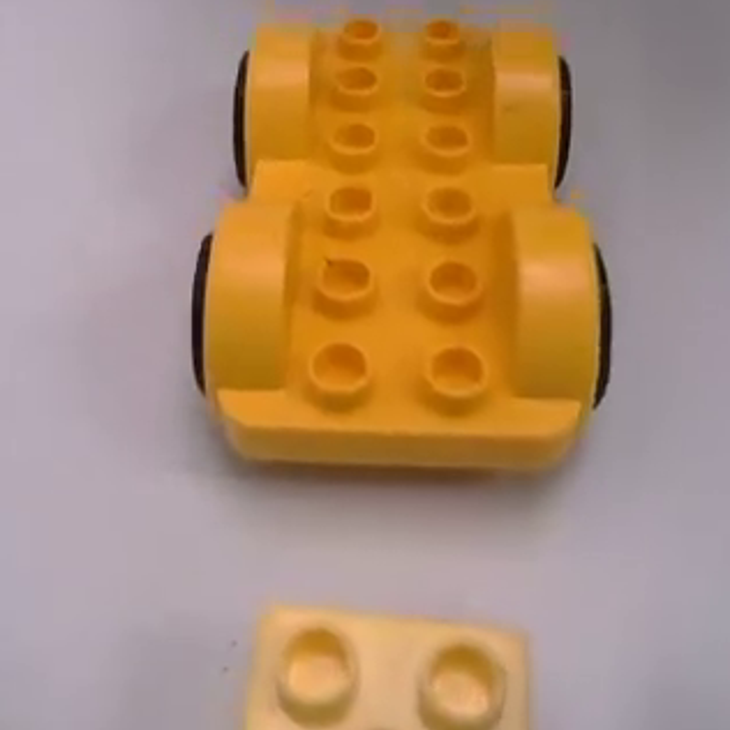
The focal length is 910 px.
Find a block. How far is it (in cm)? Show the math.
Location: (366, 703)
Edges: (248, 698), (527, 698)
Size in pixels = 527 - 248 = 279 px
Actual size ≈ 3.1 cm
Depth = focal length × actual size / size in pixels = 910 × 3.1 / 279 = 10.1 cm
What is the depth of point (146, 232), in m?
0.178
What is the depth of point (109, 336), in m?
0.161
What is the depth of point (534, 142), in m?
0.157
